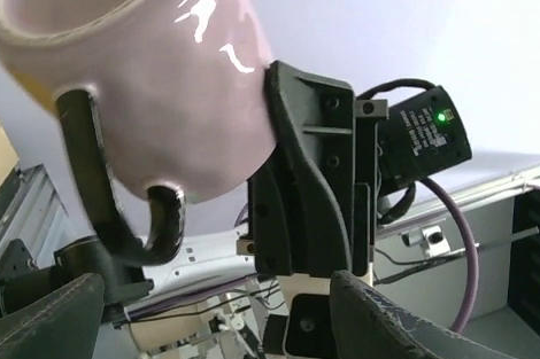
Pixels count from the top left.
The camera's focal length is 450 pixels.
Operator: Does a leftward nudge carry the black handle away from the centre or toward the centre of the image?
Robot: away from the centre
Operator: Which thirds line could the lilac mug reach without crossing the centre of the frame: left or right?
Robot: left
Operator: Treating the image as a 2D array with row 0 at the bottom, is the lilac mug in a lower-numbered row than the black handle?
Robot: no
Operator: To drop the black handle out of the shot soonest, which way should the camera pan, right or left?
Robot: right
